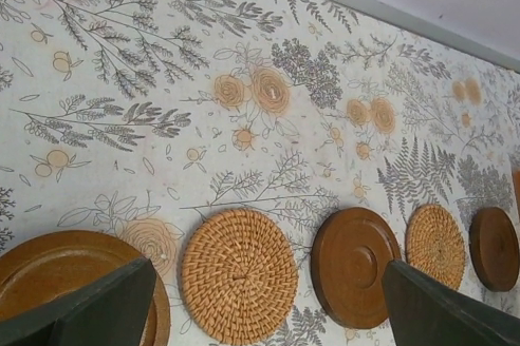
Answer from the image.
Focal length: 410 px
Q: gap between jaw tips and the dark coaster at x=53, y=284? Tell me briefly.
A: It measures 14 cm.
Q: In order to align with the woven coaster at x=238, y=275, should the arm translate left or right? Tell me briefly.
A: My answer: left.
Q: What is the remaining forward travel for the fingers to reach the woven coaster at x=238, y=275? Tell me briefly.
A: It's 8 cm.
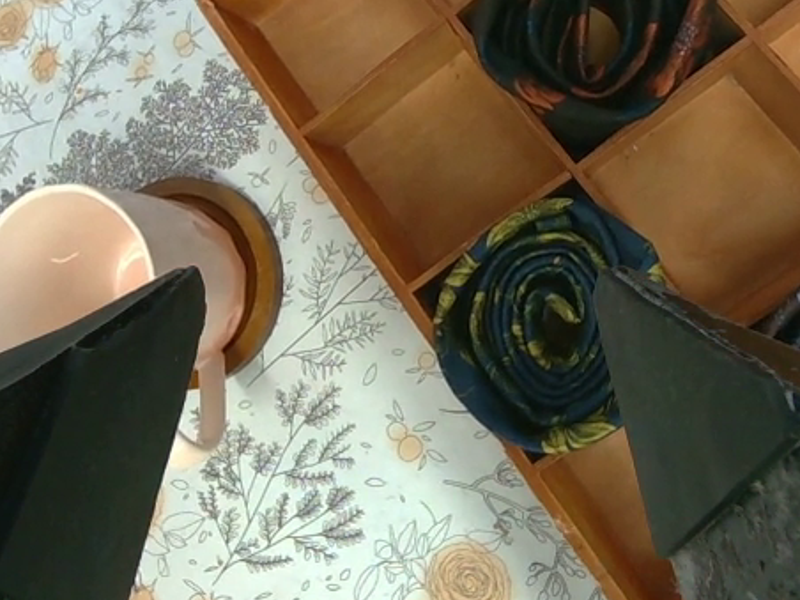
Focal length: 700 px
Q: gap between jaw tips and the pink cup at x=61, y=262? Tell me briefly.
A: It measures 23 cm.
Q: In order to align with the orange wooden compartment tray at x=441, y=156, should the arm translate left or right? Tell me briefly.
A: My answer: right.
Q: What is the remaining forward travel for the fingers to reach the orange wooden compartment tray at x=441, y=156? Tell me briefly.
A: It's 15 cm.
